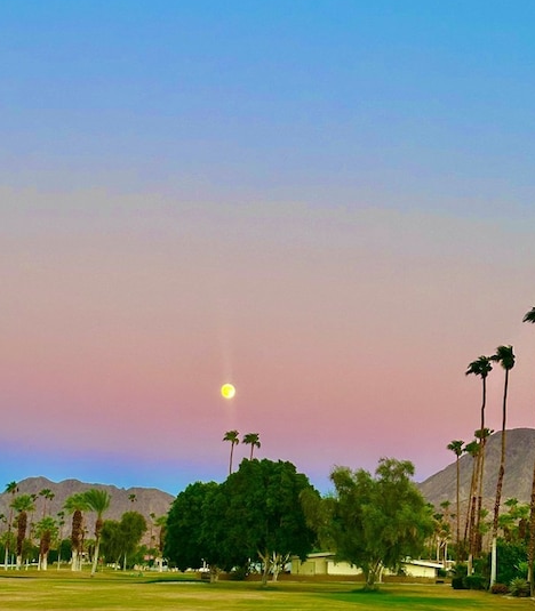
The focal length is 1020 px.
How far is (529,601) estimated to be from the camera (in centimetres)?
7545

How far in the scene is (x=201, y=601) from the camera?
72.1 metres

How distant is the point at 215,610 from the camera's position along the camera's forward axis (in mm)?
59805

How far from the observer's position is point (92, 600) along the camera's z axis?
7013 cm

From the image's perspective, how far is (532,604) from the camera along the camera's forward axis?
7253cm

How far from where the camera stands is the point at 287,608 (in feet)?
208

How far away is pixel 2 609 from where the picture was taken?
57.3 metres

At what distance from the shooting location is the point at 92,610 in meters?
57.1

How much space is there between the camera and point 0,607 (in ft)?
196
